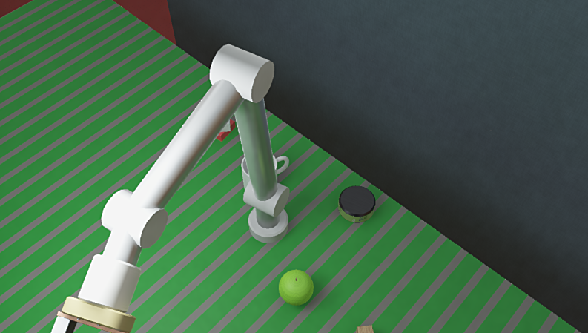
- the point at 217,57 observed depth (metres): 0.88
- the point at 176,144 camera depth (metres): 0.89
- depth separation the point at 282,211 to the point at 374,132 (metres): 0.52
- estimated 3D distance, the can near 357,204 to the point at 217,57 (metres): 0.59
